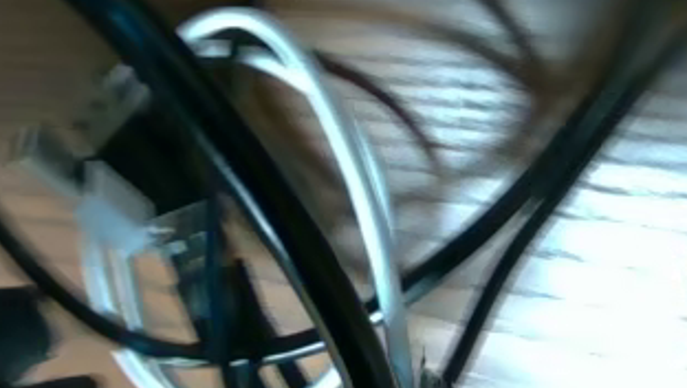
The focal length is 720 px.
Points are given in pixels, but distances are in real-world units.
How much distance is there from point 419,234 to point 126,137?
5.7 centimetres

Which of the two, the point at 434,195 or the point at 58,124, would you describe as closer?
the point at 434,195

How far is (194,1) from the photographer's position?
0.420 ft

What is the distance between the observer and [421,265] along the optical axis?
13.2 centimetres

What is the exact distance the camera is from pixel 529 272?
0.410 ft

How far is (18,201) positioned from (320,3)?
9.9 centimetres

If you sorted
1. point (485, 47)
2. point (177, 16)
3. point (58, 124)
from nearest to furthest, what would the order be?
1. point (485, 47)
2. point (177, 16)
3. point (58, 124)

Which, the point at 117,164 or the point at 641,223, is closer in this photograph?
the point at 641,223

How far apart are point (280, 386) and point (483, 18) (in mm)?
86

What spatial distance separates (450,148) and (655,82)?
0.03m

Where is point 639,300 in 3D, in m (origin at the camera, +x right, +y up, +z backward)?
(0.050, -0.018, -0.118)

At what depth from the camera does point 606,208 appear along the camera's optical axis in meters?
0.11

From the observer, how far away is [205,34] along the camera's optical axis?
0.13m

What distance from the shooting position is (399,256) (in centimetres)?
13.6

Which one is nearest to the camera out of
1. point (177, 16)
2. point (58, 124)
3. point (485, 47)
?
point (485, 47)

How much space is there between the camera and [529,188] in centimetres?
11.7

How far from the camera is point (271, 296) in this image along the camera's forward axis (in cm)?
15.1

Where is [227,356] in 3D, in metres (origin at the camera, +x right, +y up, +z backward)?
(-0.022, -0.032, -0.141)

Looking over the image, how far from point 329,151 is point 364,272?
2.6 cm

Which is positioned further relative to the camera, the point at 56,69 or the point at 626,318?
the point at 56,69

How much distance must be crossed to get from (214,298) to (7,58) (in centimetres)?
6.8

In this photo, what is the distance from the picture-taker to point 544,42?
105mm

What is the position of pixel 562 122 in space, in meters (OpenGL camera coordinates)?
(0.034, 0.011, -0.109)
